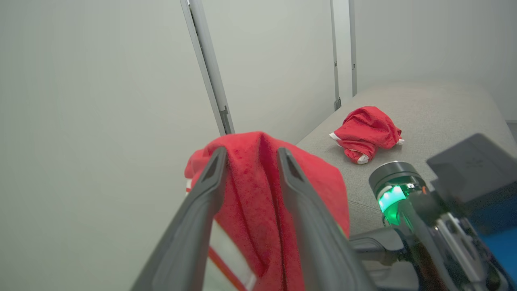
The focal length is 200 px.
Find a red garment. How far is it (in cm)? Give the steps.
Position in the image: (368, 132)
Edges: (345, 153), (389, 117)
Span in pixels = √((389 − 345)² + (153 − 117)²) = 57 px
Actual span ≈ 12.7 cm
Depth = focal length × actual span / span in pixels = 200 × 12.7 / 57 = 44.6 cm
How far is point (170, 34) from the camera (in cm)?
56.8
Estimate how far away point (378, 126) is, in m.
0.461
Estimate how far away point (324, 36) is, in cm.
128.4
